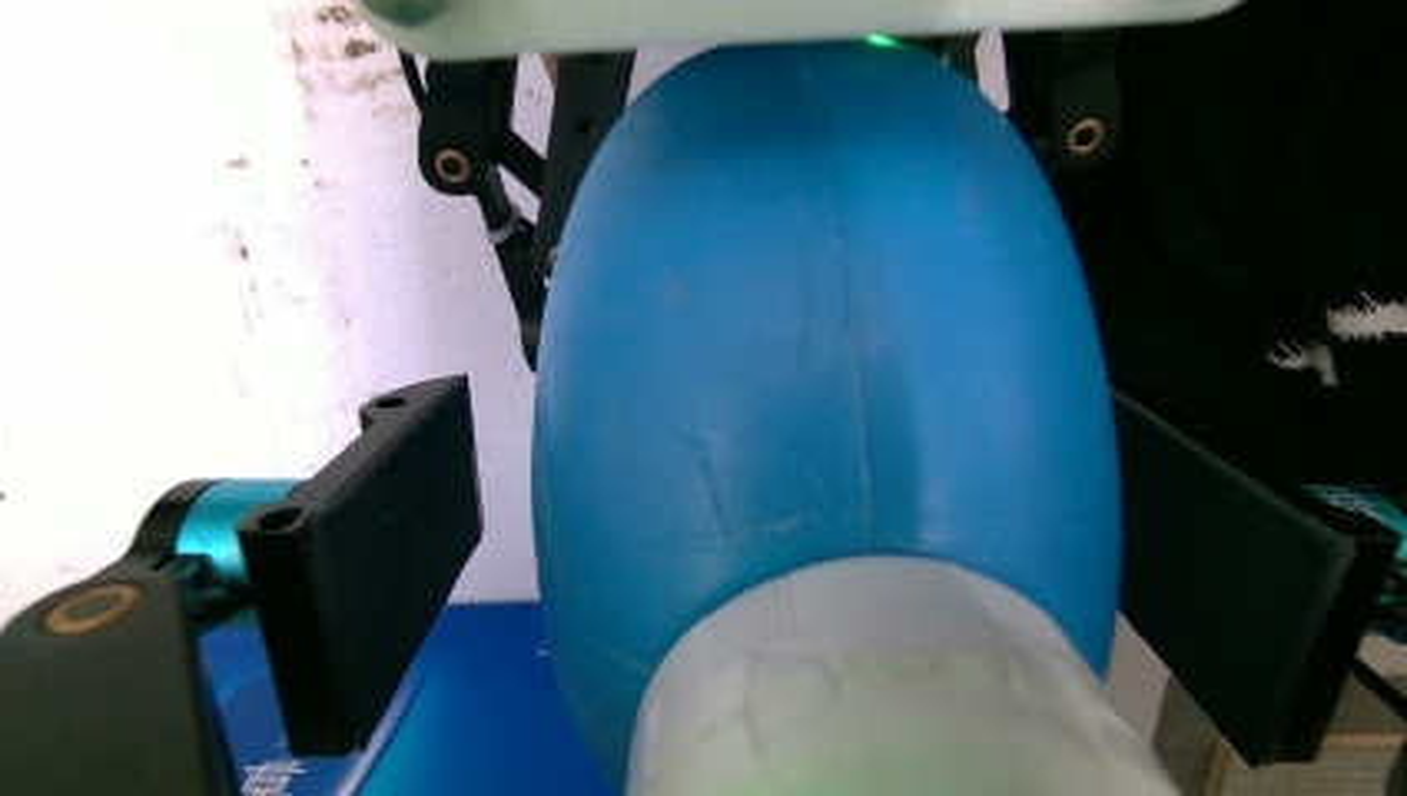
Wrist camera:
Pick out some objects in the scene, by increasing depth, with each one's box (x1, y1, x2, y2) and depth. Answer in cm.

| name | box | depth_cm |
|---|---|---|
| blue box | [202, 604, 611, 796] | 24.9 |
| black cloth | [1055, 0, 1407, 484] | 32.6 |

